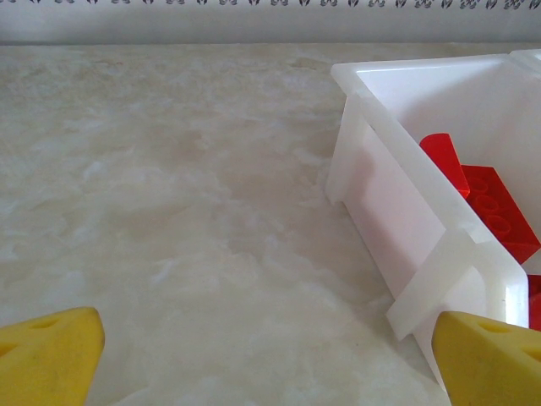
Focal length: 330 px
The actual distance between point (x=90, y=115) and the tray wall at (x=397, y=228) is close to 26.0 centimeters.
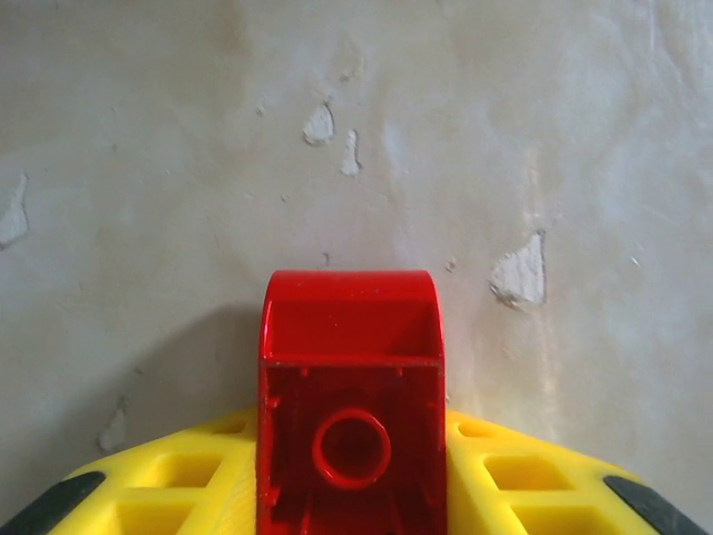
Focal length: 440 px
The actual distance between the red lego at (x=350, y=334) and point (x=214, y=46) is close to 7.5 centimeters.
